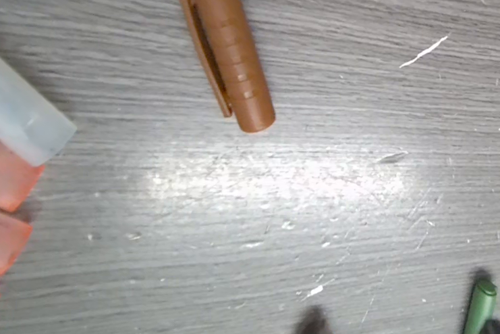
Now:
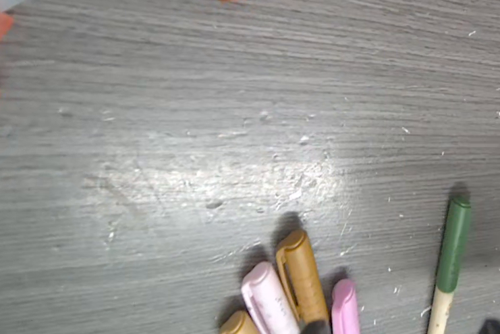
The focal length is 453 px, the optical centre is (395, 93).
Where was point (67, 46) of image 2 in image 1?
[95, 179]
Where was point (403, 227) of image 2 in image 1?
[425, 311]
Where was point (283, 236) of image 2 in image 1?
[304, 327]
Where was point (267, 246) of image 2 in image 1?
out of view
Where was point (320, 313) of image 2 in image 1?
out of view
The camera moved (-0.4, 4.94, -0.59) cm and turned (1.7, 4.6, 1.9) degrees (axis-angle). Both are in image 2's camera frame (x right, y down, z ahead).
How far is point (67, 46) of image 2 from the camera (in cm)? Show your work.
In image 1: (95, 179)
Lens distortion: small, but non-square pixels can throw off triangulation
Depth by eye ≈ 15.0 cm
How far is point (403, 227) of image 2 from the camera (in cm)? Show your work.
In image 1: (425, 311)
Lens distortion: small, but non-square pixels can throw off triangulation
Depth by eye ≈ 25.3 cm
